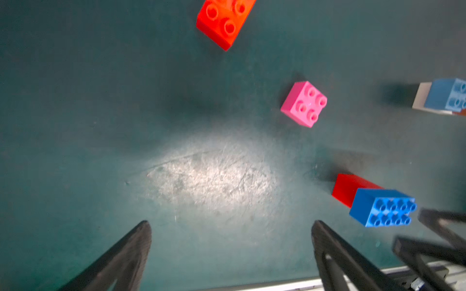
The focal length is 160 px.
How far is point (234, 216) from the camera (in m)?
0.187
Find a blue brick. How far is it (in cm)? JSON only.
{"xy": [382, 207], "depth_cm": 16.3}
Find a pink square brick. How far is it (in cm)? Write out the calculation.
Pixel: (303, 105)
Edge pixels: (288, 94), (320, 112)
Apparent size = √((320 − 288)² + (112 − 94)²) = 37 px
Real size ≈ 3.6 cm
Distance from the camera = focal length × real size ÷ apparent size = 160 × 3.6 ÷ 37 = 15.6 cm
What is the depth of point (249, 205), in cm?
18.9
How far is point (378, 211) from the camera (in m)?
0.164
